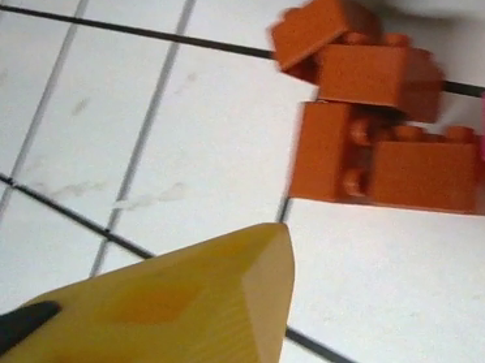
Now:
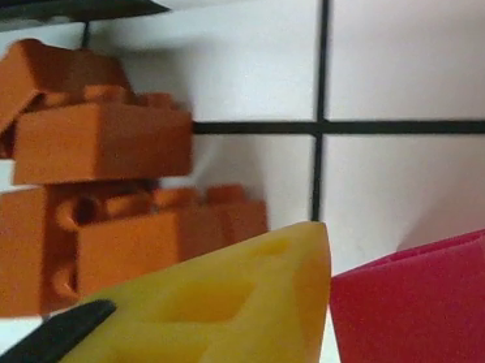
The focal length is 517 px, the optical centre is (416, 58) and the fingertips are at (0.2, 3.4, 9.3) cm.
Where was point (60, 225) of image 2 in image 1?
[354, 137]
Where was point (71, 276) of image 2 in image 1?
[359, 178]
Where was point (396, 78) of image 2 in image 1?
out of view
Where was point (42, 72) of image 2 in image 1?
[345, 14]
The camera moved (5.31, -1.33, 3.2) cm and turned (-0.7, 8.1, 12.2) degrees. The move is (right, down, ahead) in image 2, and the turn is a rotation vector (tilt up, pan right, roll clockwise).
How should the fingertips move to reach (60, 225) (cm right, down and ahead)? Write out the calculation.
Same point in image 1: (354, 137)
Lens distortion: small
With the camera's turn undone = (354, 137) rotated by (0.7, -8.1, -12.2) degrees = (297, 152)
Disparity in x = 297 − 60 = 237 px
Pixels from centre = 297 − 416 = -119 px
Depth = (focal length × move right − pixels from centre × move ahead) ÷ disparity = (517 × 5.31 − (-119) × 3.2) ÷ 237 = (2745.27 − (-380.8)) ÷ 237 = 3126.07 ÷ 237 = 13.2 cm
Right of the camera = (x − centre x) × depth ÷ focal length = (60 − 416) × 13.2 ÷ 517 = -9.1 cm
Down from the camera = (y − centre y) × depth ÷ focal length = (225 − 58) × 13.2 ÷ 517 = 4.3 cm
Offset = (right, down, depth) − fingertips = (-9.1, 4.3, 13.2) − (0.2, 3.4, 9.3) = (-9.3, 0.9, 3.9) cm
Between the fingers? no
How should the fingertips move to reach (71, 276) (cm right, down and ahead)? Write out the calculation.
Same point in image 1: (359, 178)
Lens distortion: small
With the camera's turn undone = (359, 178) rotated by (0.7, -8.1, -12.2) degrees = (311, 191)
Disparity in x = 311 − 71 = 240 px
Pixels from centre = 311 − 416 = -105 px
Depth = (focal length × move right − pixels from centre × move ahead) ÷ disparity = (517 × 5.31 − (-105) × 3.2) ÷ 240 = (2745.27 − (-336)) ÷ 240 = 3081.27 ÷ 240 = 12.8 cm
Right of the camera ≈ -8.7 cm
Down from the camera ≈ 5.5 cm
Offset = (right, down, depth) − fingertips = (-8.7, 5.5, 12.8) − (0.2, 3.4, 9.3) = (-8.9, 2.1, 3.5) cm
Between the fingers? no
